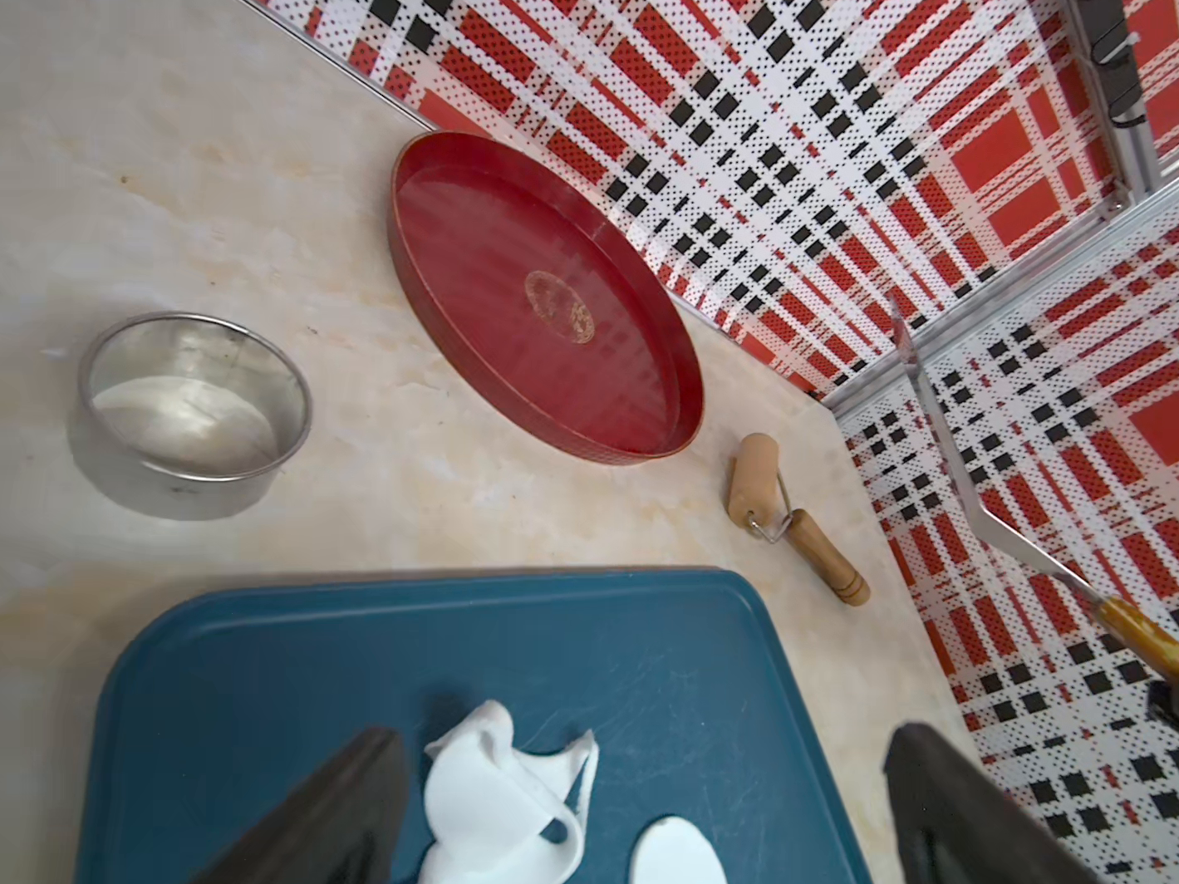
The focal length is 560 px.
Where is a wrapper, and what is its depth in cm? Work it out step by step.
Pixel: (483, 806)
Edge pixels: (428, 820), (584, 843)
Span in pixels = √((584 − 428)² + (843 − 820)²) = 158 px
Actual span ≈ 6.6 cm
Depth = focal length × actual span ÷ span in pixels = 560 × 6.6 ÷ 158 = 23.4 cm
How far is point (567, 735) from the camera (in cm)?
27.1
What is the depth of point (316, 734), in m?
0.20
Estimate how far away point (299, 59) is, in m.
0.40
